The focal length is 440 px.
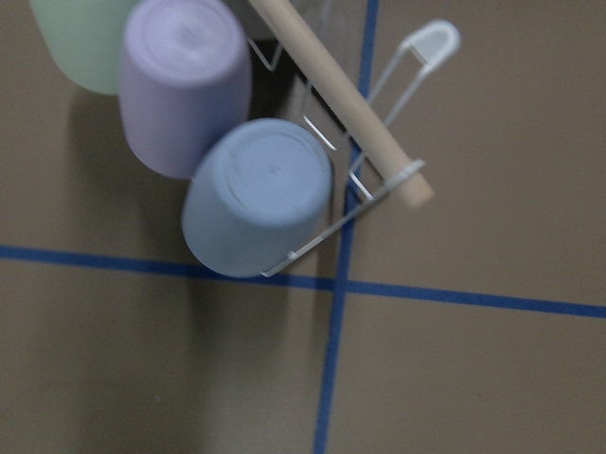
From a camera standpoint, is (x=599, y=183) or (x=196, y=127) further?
(x=599, y=183)

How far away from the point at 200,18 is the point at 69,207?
19.7 centimetres

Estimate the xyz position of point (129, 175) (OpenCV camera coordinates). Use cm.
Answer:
(-13.8, -4.0, 34.6)

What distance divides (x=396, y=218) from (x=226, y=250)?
18.4 centimetres

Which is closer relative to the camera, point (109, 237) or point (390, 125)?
point (109, 237)

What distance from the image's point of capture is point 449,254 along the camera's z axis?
14.35 inches

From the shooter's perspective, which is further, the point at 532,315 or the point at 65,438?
the point at 532,315

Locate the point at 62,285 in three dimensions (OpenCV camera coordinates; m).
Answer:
(-0.182, 0.045, 0.328)

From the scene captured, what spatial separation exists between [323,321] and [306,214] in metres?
0.162

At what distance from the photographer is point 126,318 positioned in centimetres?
33.0

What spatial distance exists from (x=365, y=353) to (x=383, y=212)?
11.5 centimetres

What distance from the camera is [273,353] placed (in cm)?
33.8

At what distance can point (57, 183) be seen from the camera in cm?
33.9

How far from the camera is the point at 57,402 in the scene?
0.316 m

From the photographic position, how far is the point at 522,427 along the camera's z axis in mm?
351

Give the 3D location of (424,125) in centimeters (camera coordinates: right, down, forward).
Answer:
(10.6, -8.7, 38.0)

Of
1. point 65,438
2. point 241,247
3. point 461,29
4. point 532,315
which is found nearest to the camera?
point 241,247

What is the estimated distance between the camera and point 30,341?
0.320 metres

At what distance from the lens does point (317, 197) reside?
208mm

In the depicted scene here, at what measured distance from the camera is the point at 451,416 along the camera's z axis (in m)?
0.346

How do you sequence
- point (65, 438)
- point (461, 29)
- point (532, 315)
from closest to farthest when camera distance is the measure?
point (65, 438)
point (532, 315)
point (461, 29)

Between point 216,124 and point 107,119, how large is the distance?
0.528 ft

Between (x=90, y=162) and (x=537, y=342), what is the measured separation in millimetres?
392
